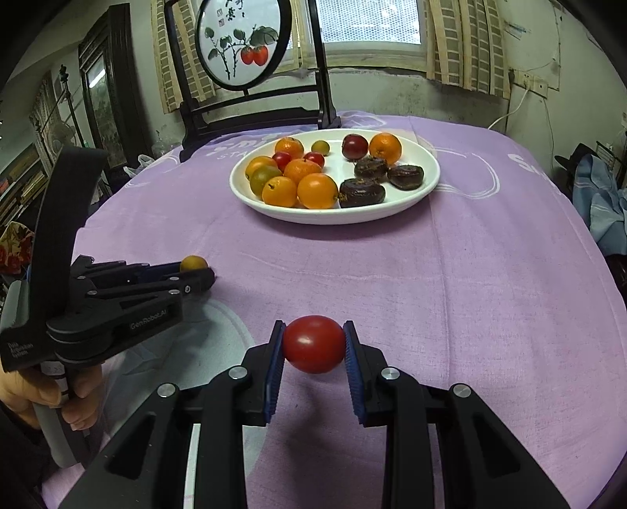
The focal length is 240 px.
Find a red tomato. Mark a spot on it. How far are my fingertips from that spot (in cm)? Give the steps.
Where the fingertips would meet: pixel (317, 333), depth ~ 12.9 cm
Red tomato: pixel (313, 344), depth ~ 10.0 cm
Forward = object depth - fingertip depth = 10.0 - 12.9 = -2.9 cm
Right of the fingertips ~ -0.2 cm
Down from the fingertips ~ -0.3 cm
Total distance = sqrt(forward**2 + right**2 + down**2) = sqrt((-2.9)**2 + (-0.2)**2 + (-0.3)**2) = 2.9 cm
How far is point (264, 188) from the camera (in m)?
0.221
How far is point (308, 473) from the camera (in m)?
0.095
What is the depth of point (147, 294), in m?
0.113
